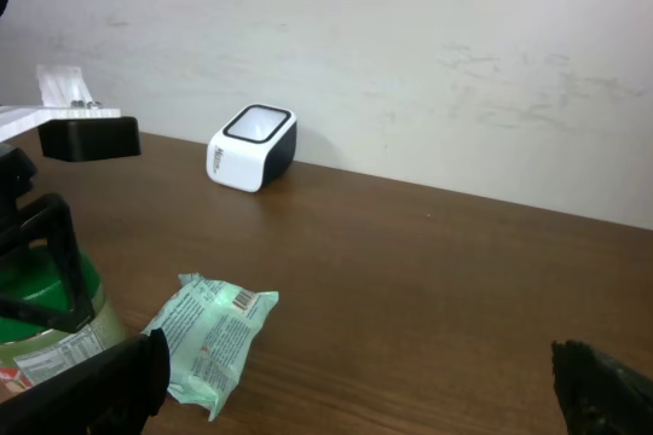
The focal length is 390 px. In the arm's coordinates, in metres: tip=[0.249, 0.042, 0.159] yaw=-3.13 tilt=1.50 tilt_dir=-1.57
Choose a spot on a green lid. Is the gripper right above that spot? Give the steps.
Green lid: pixel (24, 279)
Where the gripper would land: below the image
Offset right in the image ≈ -0.168 m
Offset up in the image ≈ 0.096 m
Image right, in the arm's axes = (cos(yaw), sin(yaw)) = (cos(-3.13), sin(-3.13)) = (-1.000, -0.012)
Image up, in the arm's axes = (-sin(yaw), cos(yaw)) = (0.012, -1.000)
Move = offset right · image right + offset up · image up = -0.168 · (-1.000, -0.012) + 0.096 · (0.012, -1.000) = (0.169, -0.094) m
New position = tip + move = (0.249, 0.042) + (0.169, -0.094) = (0.418, -0.052) m
Length of the move = √(0.169² + (-0.094)²) = 0.193 m
Lined up (within 0.02 m)? 0.193 ≥ 0.02, so no
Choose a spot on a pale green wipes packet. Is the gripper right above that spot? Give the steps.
Pale green wipes packet: pixel (209, 318)
Where the gripper would land: below the image
Offset right in the image ≈ -0.090 m
Offset up in the image ≈ 0.142 m
Image right, in the arm's axes = (cos(yaw), sin(yaw)) = (cos(-3.13), sin(-3.13)) = (-1.000, -0.012)
Image up, in the arm's axes = (-sin(yaw), cos(yaw)) = (0.012, -1.000)
Move = offset right · image right + offset up · image up = -0.090 · (-1.000, -0.012) + 0.142 · (0.012, -1.000) = (0.092, -0.141) m
New position = tip + move = (0.249, 0.042) + (0.092, -0.141) = (0.341, -0.099) m
Length of the move = √(0.092² + (-0.141)²) = 0.168 m
Lined up (within 0.02 m)? 0.168 ≥ 0.02, so no
